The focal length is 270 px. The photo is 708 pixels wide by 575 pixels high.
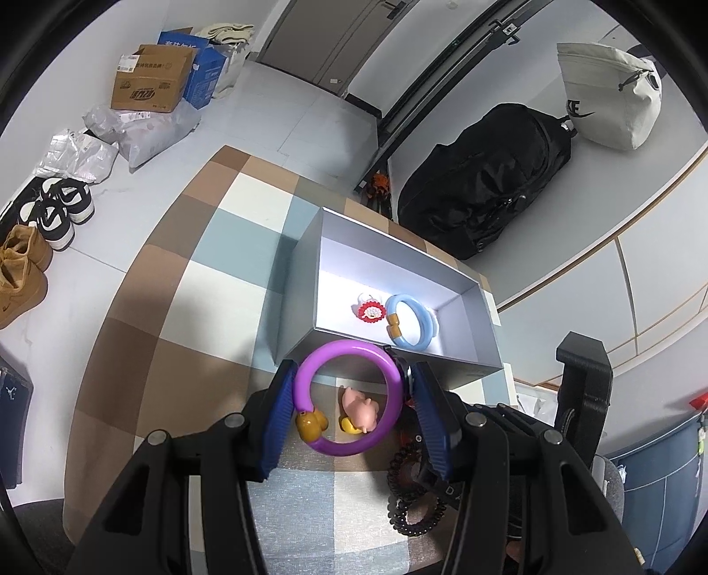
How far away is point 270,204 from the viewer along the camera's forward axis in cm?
24.1

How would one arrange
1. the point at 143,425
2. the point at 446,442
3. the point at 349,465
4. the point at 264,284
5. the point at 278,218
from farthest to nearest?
the point at 278,218, the point at 264,284, the point at 349,465, the point at 143,425, the point at 446,442

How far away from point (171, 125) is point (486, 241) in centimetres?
101.3

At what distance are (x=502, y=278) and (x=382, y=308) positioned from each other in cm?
41.2

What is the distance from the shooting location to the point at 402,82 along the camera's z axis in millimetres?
1691

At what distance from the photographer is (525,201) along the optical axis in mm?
441

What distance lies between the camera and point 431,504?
0.173 meters

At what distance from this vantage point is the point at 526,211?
19.10 inches

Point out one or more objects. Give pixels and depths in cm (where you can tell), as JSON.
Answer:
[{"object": "black bag", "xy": [487, 182], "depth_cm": 43.8}, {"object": "purple bracelet", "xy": [345, 350]}, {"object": "grey box", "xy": [301, 288], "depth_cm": 16.5}]

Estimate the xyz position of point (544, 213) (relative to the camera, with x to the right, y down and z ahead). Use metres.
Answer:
(0.394, -0.182, 0.441)

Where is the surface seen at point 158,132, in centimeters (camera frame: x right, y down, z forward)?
(-62.2, -54.1, 57.6)

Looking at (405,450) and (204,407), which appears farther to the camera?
(405,450)

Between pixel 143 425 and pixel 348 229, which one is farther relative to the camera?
pixel 348 229

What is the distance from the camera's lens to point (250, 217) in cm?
22.0

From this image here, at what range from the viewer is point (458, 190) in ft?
1.594

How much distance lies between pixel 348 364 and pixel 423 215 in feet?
1.572

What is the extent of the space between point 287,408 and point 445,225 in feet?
1.740

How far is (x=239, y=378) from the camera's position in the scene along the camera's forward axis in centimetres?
15.4
